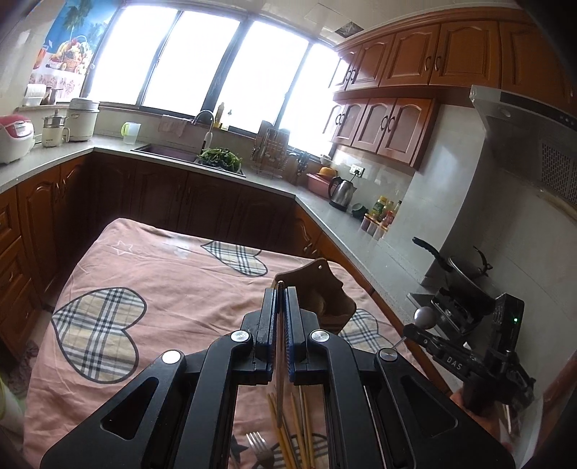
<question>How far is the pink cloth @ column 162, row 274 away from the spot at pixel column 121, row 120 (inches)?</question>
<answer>~69.9 inches</answer>
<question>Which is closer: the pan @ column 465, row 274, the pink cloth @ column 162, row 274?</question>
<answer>Pretty sure it's the pink cloth.</answer>
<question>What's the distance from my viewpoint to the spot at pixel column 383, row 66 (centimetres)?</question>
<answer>The depth is 99.7 centimetres.</answer>
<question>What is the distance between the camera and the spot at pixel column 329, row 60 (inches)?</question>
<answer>Depth: 67.2 inches.</answer>
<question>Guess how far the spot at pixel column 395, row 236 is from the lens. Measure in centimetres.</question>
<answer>103.7 centimetres from the camera.</answer>
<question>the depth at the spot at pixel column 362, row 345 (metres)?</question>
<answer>About 0.464 metres.</answer>
